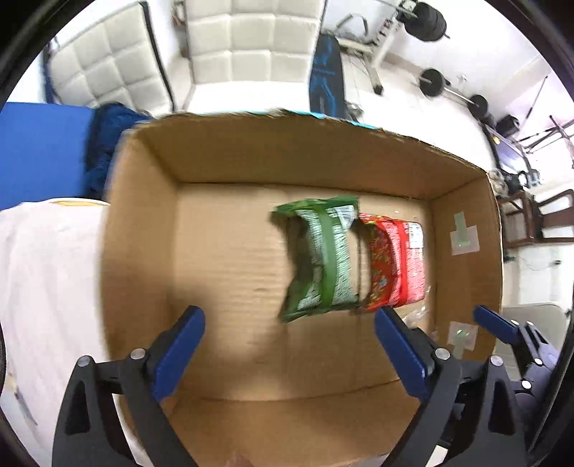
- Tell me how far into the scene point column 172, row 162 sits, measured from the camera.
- approximately 7.1 inches
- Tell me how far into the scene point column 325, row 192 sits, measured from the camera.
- approximately 9.5 inches
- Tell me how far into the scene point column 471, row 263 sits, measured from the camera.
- approximately 7.3 inches
